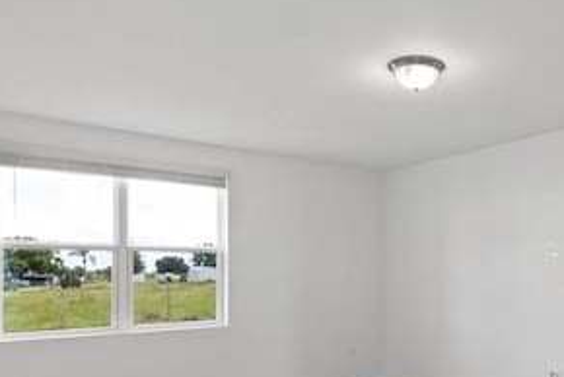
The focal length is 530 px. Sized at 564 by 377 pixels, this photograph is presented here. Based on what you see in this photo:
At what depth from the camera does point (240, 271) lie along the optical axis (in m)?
5.50

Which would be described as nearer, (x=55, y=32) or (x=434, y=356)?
(x=55, y=32)

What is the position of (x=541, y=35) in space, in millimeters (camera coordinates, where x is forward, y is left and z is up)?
(2694, -1361, 810)

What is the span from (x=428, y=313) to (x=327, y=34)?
367 centimetres

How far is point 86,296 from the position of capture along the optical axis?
16.3ft

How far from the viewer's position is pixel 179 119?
4732 mm

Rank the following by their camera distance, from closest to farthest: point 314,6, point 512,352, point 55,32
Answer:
point 314,6 → point 55,32 → point 512,352

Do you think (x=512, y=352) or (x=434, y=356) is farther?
(x=434, y=356)

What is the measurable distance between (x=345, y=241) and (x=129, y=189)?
89.3 inches

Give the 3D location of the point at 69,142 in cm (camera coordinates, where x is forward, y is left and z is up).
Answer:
(503, 164, 31)

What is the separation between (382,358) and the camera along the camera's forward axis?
6130 millimetres

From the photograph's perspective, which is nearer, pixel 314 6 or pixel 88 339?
pixel 314 6

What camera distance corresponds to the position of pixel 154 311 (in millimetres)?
5207

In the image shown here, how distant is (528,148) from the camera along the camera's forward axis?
4.65m

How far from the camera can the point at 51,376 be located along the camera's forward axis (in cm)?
466

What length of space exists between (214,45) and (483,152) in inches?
120

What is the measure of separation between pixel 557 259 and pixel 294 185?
9.42 feet

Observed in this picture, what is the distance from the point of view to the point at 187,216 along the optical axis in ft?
18.0

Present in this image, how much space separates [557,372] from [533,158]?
1961 millimetres

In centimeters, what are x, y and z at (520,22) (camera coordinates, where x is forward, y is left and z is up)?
(258, -118, 83)

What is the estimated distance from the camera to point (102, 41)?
3.33 meters

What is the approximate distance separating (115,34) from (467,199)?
3498mm

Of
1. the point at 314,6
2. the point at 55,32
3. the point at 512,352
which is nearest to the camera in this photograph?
the point at 314,6
